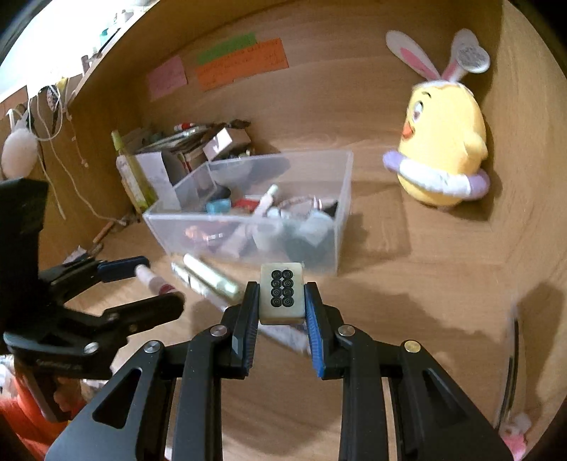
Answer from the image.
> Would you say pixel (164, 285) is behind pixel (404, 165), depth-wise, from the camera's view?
no
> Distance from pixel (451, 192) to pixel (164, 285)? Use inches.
11.0 in
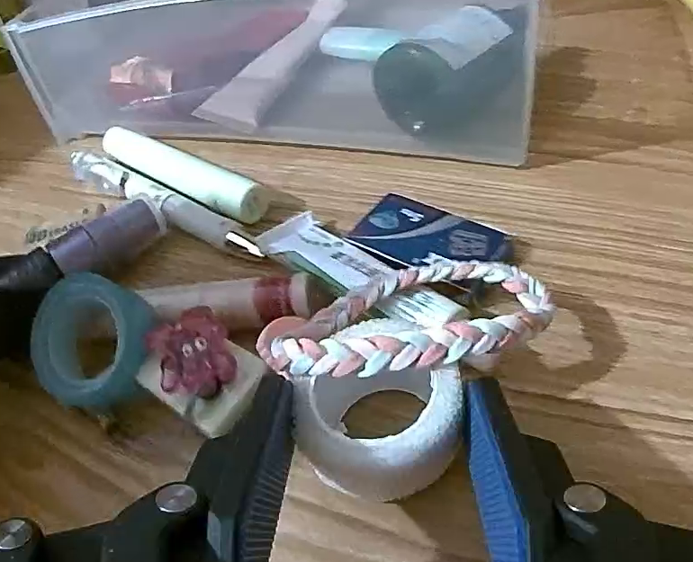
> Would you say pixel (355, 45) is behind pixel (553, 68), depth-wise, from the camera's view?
no
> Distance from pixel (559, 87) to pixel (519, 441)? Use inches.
7.7 in
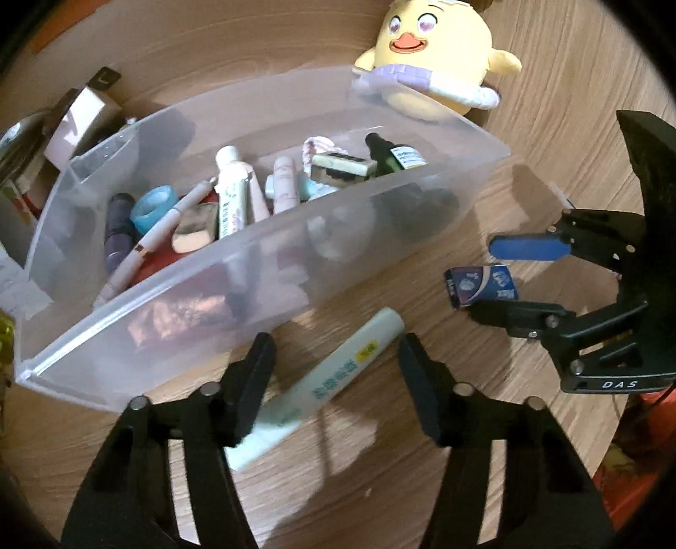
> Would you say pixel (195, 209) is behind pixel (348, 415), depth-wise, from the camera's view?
yes
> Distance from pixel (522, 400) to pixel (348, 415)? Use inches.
4.1 in
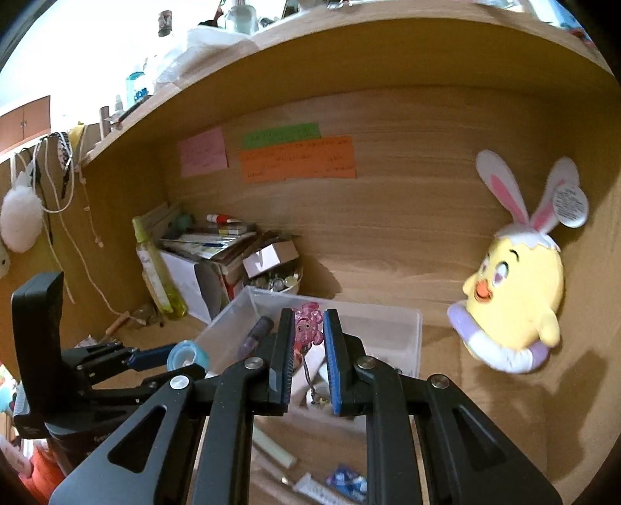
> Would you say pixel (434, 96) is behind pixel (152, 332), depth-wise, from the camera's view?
no
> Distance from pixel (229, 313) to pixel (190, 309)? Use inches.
6.7 in
